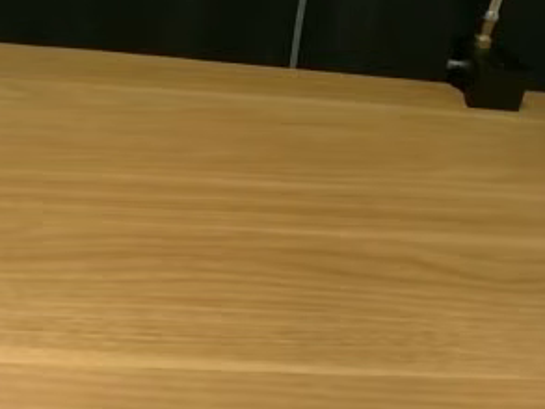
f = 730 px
Operator: How far into the scene is the spot at pixel (404, 151), counting from the camera? Don't use digits.
Robot: Fifty-two centimetres
Operator: what is distance of the spot at pixel (516, 162) to the camera
Don't use digits.
Robot: Fifty-three centimetres
Operator: What is the depth value of the spot at pixel (12, 73)? Don't use digits.
Robot: Fifty-four centimetres
Operator: By what amount is the spot at pixel (53, 144) deeper than the spot at pixel (231, 326)? Don't use digits.
Robot: Twelve centimetres
Operator: Report the depth value at the spot at pixel (64, 166). Don't use digits.
Robot: Forty-four centimetres
Operator: What's the distance to the spot at pixel (38, 184) from the camera position? Don't use digits.
Robot: Forty-two centimetres
